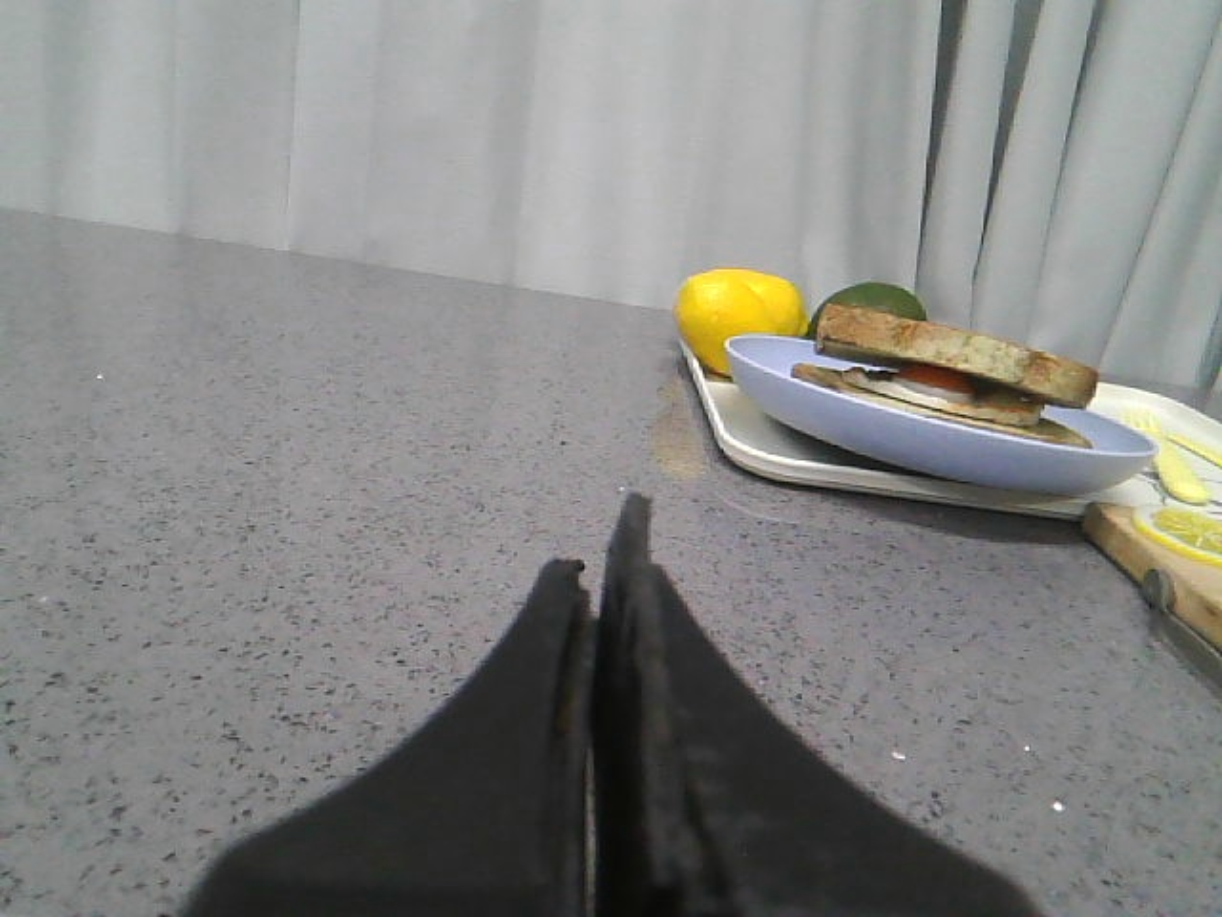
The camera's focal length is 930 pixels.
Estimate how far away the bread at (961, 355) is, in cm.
44.4
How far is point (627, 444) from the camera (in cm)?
47.5
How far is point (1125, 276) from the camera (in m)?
0.807
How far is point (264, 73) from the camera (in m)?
0.721
